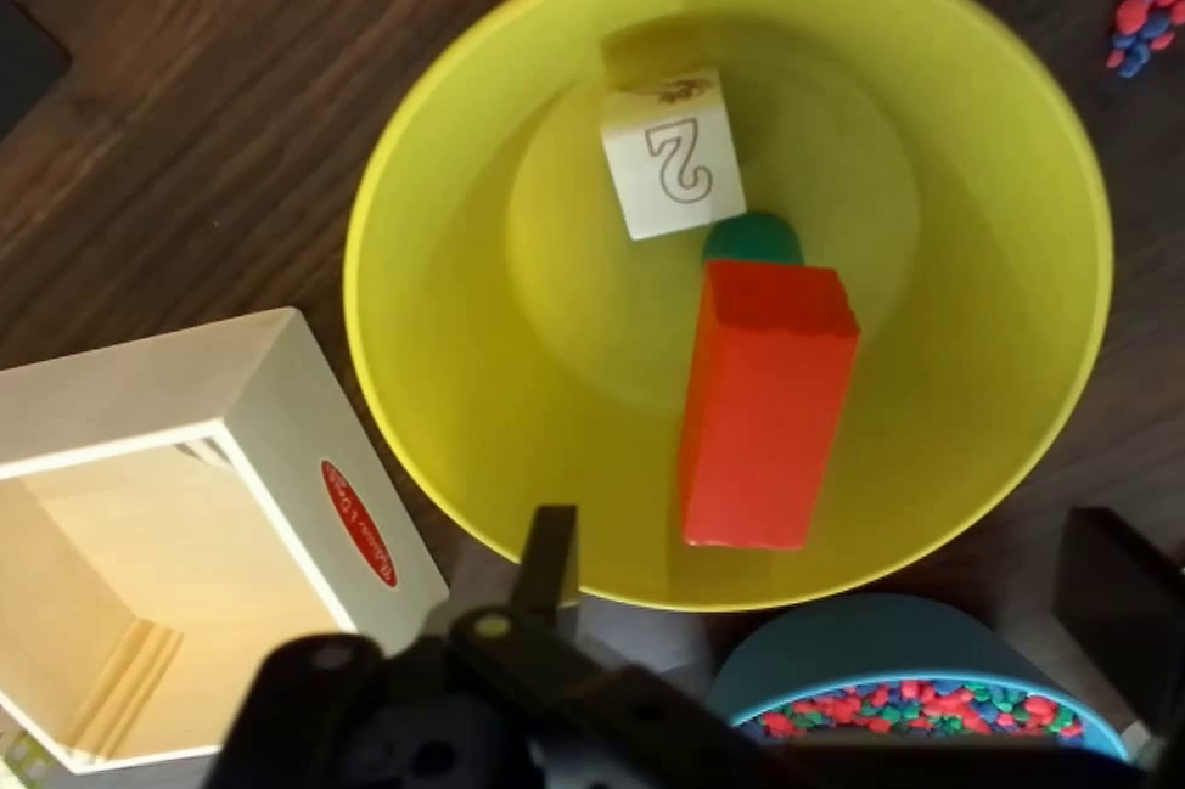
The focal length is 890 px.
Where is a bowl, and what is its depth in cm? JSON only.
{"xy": [994, 366], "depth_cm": 23.6}
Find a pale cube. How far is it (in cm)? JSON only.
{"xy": [677, 164], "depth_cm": 20.8}
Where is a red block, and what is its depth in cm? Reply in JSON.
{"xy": [769, 427], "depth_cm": 18.8}
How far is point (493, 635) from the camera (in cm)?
11.3
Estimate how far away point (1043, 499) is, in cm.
32.4
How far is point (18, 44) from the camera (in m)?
0.230
